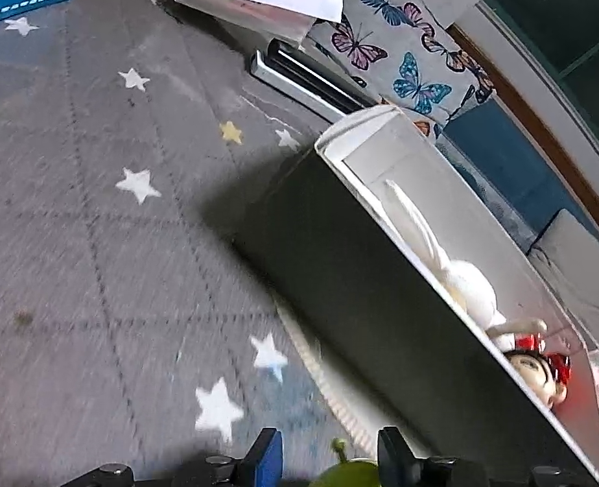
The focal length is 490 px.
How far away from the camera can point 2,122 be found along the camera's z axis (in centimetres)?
19.7

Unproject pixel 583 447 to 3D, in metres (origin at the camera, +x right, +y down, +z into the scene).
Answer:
(0.209, 0.144, 0.287)

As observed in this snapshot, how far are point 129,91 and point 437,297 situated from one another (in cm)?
21.7

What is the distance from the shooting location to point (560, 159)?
218.3 cm

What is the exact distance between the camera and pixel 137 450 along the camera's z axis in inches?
5.92

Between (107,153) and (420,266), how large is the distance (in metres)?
0.166

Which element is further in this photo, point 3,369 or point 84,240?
point 84,240

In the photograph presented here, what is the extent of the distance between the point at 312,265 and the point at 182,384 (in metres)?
0.089

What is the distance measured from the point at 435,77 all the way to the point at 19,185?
1.610m

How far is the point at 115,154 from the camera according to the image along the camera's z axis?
23.6 cm

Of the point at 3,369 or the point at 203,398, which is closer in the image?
the point at 3,369

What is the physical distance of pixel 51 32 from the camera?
264mm

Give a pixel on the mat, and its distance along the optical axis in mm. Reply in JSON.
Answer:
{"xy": [3, 231], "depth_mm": 167}

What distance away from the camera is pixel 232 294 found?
0.755 feet

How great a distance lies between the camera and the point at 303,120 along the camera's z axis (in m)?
0.418

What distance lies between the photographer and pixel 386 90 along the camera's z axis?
155.1cm

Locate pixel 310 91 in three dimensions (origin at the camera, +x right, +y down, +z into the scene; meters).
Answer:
(0.009, -0.140, 0.427)

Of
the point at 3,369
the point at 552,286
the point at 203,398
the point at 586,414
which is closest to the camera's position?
the point at 3,369

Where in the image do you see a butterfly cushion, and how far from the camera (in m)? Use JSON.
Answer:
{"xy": [393, 57], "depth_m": 1.547}
